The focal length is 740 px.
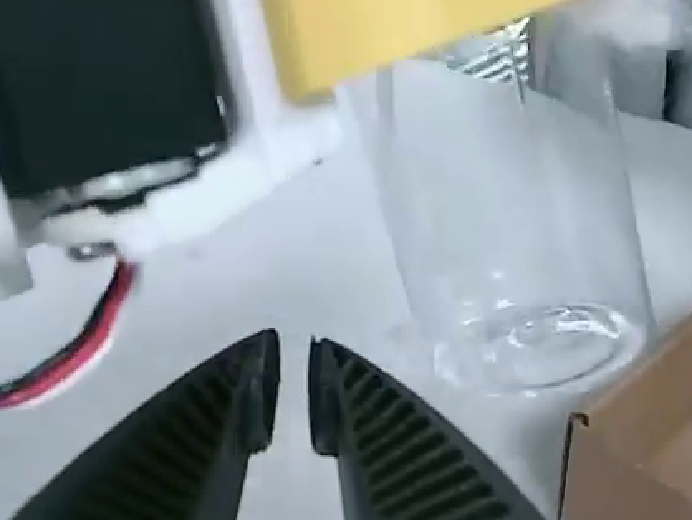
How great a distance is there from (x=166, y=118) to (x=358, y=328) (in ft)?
0.900

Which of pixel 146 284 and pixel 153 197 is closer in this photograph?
pixel 153 197

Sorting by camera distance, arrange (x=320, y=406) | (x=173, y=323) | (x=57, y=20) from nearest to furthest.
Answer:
(x=57, y=20) < (x=320, y=406) < (x=173, y=323)

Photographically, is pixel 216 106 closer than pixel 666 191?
Yes

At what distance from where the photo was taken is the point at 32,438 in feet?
1.003

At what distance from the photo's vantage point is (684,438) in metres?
0.282

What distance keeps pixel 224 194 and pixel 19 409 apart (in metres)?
0.271

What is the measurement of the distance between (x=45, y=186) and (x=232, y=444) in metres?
0.049

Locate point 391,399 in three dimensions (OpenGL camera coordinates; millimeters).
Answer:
(7, -22, -119)

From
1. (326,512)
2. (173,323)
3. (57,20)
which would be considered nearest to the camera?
(57,20)

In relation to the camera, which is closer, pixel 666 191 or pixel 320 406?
pixel 320 406

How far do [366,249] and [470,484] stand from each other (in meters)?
0.321

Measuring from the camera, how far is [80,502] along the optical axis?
0.304ft

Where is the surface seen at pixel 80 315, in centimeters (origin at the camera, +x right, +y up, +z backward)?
(-13.6, -2.8, -37.9)

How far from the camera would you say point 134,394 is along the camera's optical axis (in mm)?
325

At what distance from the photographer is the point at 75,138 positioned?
8.5cm

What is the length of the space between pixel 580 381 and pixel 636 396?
0.230 ft

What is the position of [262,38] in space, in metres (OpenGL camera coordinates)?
(-0.010, 0.026, -0.089)

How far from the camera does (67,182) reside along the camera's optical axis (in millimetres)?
86

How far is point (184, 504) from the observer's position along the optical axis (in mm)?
94

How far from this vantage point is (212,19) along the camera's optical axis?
0.088 meters

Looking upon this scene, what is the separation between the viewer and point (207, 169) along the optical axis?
0.301 ft

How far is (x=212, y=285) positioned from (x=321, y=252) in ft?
0.211
